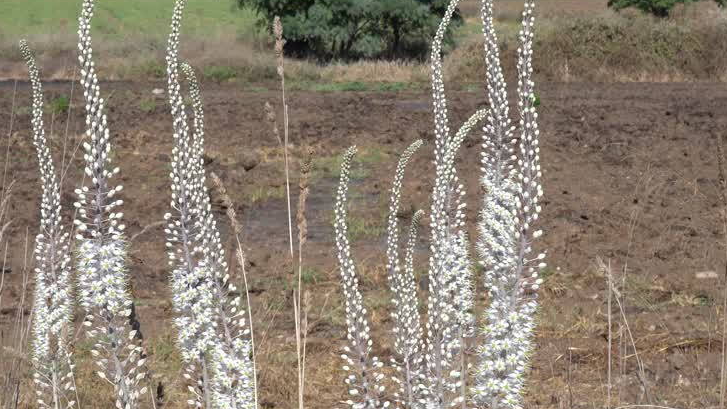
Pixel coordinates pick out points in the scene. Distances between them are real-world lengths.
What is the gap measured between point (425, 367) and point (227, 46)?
3650 cm

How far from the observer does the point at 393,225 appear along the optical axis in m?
2.84

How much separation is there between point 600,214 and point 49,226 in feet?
33.1

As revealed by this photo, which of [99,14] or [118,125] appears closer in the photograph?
[118,125]

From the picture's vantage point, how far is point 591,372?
7.66 m

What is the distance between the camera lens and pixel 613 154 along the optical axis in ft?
55.9

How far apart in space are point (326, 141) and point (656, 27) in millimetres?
19703

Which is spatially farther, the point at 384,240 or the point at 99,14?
the point at 99,14

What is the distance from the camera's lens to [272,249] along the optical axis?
11.1 m

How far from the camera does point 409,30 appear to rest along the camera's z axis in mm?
37511

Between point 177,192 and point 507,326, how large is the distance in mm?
822

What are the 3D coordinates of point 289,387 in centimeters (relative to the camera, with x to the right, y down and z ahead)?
(-51, 126, 747)

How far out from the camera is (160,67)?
1335 inches

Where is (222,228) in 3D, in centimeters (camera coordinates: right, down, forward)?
(-163, 28, 1246)

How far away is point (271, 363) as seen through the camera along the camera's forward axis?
25.4 ft

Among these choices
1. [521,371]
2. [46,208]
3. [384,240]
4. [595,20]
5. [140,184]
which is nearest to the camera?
[521,371]

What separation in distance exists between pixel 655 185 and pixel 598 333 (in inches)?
204

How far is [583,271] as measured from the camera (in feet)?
33.5

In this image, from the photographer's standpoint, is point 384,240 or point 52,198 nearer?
point 52,198

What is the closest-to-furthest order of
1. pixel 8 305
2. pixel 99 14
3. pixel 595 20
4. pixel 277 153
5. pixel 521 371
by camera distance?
pixel 521 371 → pixel 8 305 → pixel 277 153 → pixel 595 20 → pixel 99 14

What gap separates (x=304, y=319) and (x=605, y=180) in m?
12.6

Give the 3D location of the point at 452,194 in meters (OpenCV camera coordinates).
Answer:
(0.24, -0.03, 3.02)

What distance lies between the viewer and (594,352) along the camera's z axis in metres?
8.04
